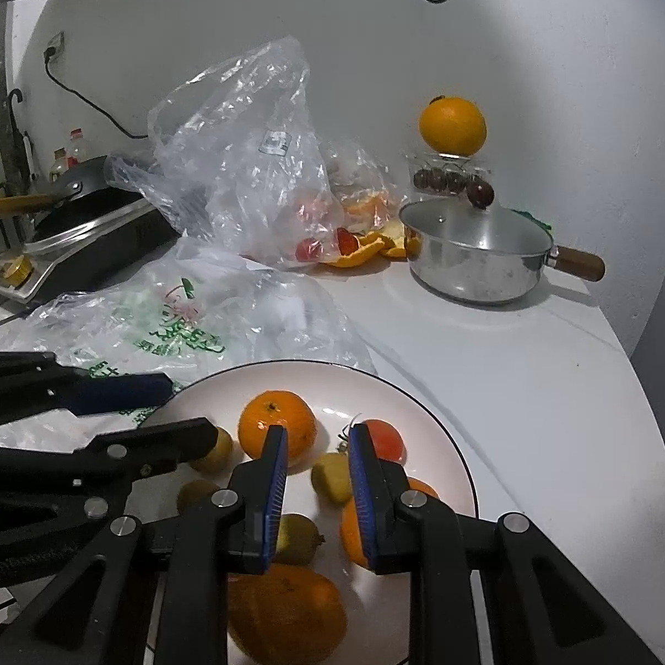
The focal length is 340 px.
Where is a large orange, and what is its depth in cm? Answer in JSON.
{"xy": [283, 408], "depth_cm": 16.3}
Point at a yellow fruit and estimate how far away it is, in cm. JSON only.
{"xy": [452, 122], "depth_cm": 35.1}
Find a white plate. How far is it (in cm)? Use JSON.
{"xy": [338, 393], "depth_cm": 19.5}
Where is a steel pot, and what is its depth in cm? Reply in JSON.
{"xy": [470, 254], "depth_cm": 26.6}
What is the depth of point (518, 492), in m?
0.15
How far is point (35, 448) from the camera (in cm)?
18.9
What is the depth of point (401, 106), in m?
0.46
